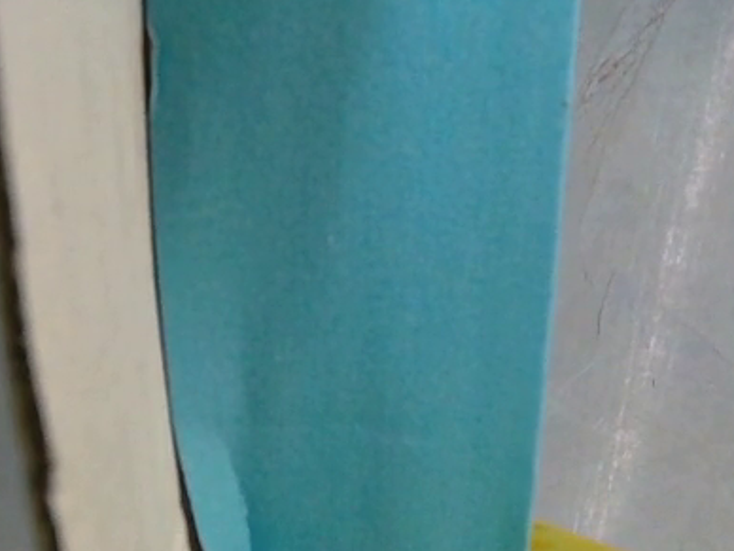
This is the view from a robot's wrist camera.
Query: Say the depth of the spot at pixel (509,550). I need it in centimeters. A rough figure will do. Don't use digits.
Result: Six centimetres
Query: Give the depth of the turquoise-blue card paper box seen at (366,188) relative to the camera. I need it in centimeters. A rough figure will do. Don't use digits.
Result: Five centimetres
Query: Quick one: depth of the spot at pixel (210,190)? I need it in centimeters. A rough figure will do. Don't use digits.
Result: Five centimetres
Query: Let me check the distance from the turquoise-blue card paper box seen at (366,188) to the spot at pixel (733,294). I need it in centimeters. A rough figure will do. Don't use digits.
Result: Eighteen centimetres
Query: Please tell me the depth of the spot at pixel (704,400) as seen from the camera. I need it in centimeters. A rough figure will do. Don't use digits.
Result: Twenty centimetres
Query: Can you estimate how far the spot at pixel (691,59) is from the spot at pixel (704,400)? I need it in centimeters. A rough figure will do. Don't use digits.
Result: Nine centimetres
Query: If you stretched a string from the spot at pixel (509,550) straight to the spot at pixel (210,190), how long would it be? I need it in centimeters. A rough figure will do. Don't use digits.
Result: Three centimetres
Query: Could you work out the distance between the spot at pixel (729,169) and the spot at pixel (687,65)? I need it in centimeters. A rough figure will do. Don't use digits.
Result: Three centimetres
